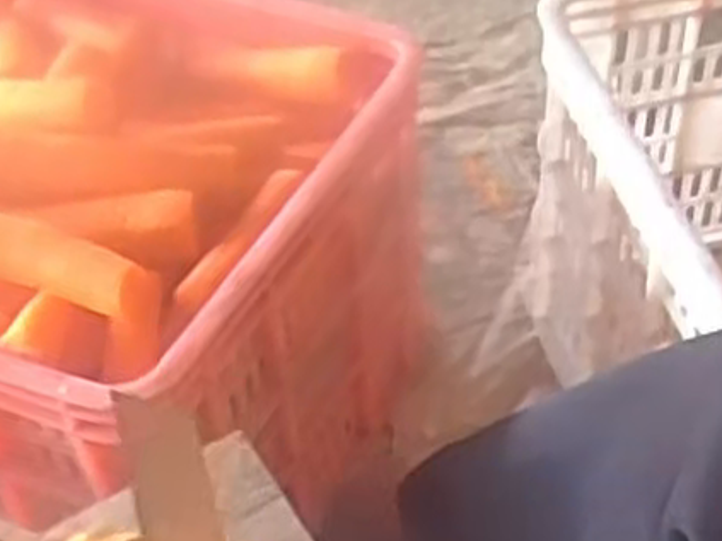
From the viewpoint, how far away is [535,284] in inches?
38.52

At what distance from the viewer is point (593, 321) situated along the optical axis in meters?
0.882

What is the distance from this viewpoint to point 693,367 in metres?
0.512

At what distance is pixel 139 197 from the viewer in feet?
2.328

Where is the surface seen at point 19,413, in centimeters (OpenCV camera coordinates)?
(-18.2, 7.6, 67.0)

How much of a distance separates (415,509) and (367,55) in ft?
0.988

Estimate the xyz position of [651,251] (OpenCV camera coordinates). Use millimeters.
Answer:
(167, -11, 721)

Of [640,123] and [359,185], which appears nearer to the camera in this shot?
[359,185]

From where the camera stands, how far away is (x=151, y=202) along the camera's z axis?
2.329 ft

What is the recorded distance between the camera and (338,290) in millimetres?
828

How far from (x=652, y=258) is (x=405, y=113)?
0.605 ft

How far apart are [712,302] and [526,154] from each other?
0.526 meters

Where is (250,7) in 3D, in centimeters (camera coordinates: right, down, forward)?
(-7.6, -18.0, 84.0)

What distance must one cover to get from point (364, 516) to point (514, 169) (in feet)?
1.414

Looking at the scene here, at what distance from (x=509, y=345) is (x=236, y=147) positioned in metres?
0.324

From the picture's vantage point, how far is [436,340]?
1.021 metres

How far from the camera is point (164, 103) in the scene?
2.773 ft

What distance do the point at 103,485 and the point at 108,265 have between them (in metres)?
0.119

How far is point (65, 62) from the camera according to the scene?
849mm
